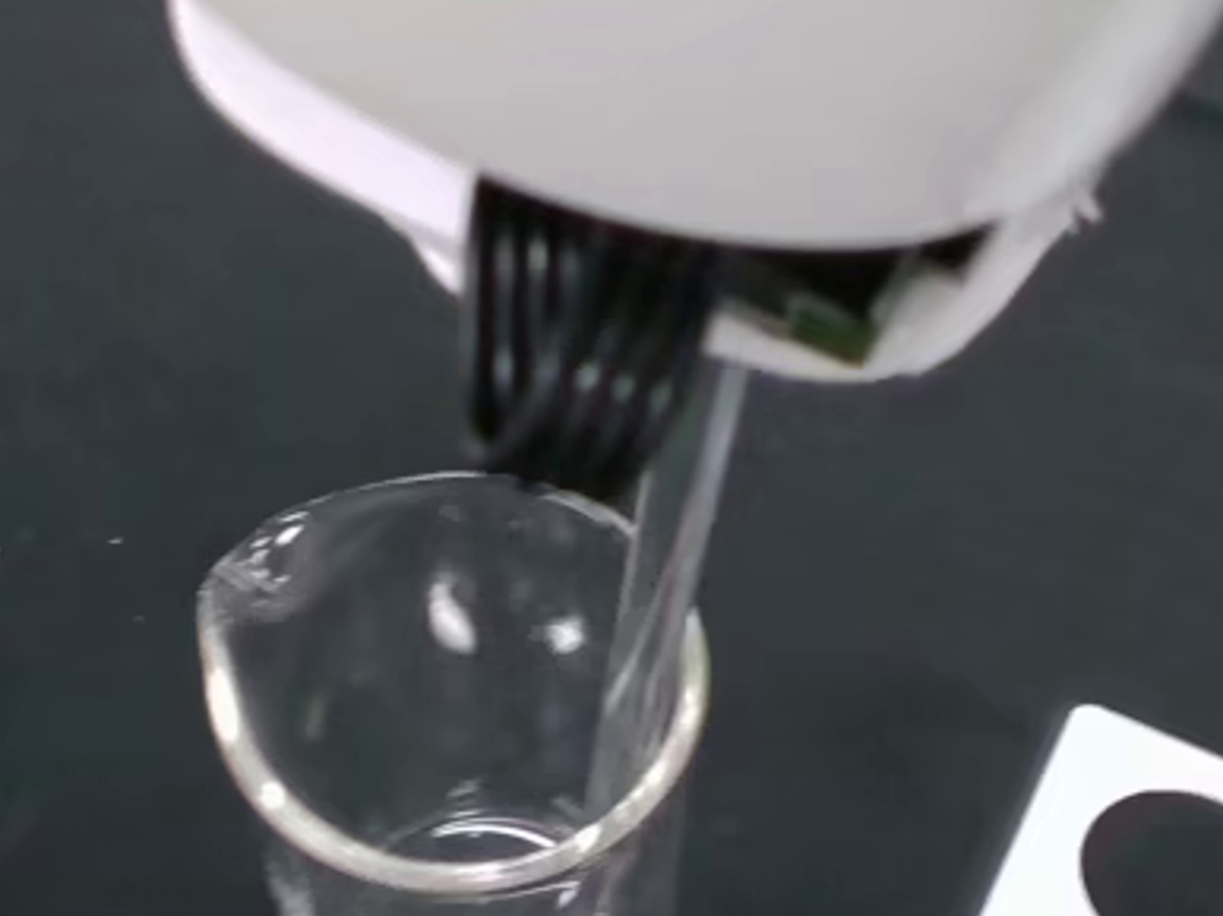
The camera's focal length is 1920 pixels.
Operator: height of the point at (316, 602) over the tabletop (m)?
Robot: 0.082 meters
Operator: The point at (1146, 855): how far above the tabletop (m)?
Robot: 0.082 meters
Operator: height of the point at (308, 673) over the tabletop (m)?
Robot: 0.072 meters
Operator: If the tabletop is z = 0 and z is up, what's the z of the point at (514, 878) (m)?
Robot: 0.094 meters
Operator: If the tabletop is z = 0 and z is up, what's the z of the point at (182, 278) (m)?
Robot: 0.000 meters
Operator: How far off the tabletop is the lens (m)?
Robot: 0.319 meters
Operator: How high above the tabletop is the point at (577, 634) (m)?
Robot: 0.073 meters
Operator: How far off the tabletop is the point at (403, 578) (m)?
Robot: 0.079 meters
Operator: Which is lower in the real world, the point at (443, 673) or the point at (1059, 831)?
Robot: the point at (443, 673)
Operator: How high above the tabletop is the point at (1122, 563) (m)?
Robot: 0.000 meters
